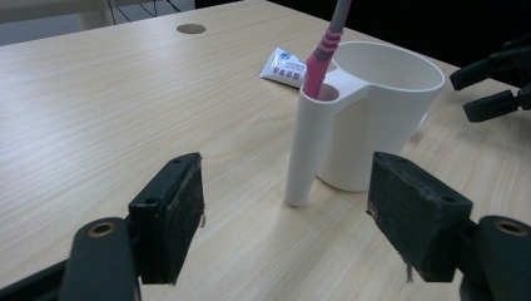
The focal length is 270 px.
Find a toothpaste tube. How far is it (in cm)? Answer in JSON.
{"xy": [284, 68], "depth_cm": 33.8}
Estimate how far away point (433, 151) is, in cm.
27.6
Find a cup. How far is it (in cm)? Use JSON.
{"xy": [360, 121], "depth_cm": 17.5}
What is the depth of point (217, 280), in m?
0.165
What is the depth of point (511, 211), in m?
0.227
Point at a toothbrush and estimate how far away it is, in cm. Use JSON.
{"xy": [317, 62], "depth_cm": 13.6}
